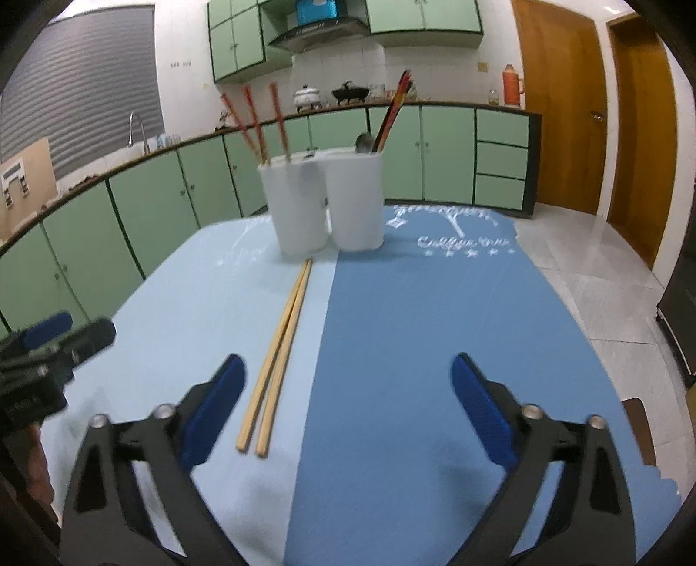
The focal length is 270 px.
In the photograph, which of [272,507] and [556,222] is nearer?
[272,507]

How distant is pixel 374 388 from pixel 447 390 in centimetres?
5.1

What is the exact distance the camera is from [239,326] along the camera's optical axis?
24.0cm

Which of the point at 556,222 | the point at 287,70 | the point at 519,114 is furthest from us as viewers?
the point at 287,70

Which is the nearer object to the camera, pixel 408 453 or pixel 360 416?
pixel 408 453

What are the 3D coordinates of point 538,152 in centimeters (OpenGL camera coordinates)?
(125.2, 87.2, -126.8)

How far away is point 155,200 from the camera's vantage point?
3.800ft

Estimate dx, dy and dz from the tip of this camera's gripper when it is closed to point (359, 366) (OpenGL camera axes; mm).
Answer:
(6, -24, -62)

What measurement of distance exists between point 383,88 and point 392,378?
198.1cm

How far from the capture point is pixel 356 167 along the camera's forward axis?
0.27m

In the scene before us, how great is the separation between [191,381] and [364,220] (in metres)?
0.25

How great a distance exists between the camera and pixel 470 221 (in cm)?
37.9

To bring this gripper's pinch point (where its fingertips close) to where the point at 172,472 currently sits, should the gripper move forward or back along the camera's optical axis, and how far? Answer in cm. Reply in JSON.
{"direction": "back", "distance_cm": 9.0}

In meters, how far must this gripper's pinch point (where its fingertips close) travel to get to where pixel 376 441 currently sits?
0.06

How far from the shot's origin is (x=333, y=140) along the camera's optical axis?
175.8cm

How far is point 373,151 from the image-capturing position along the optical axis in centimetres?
27.5

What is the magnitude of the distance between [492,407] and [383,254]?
26.4 centimetres

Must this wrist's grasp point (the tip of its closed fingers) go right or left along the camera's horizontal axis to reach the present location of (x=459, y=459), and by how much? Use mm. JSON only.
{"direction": "right", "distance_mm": 64}

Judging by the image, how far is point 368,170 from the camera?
0.27 m

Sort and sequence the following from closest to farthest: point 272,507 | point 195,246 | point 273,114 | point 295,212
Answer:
point 272,507
point 295,212
point 195,246
point 273,114

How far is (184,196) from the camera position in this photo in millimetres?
1333

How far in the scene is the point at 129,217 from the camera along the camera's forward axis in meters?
1.03

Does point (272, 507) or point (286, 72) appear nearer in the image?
point (272, 507)

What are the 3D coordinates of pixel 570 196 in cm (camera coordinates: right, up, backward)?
(202.8, 80.7, -171.2)

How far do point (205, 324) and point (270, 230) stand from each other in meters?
0.22

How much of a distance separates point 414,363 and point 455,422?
0.06m

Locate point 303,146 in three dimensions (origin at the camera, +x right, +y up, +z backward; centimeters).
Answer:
(-35.6, 107.5, -185.5)
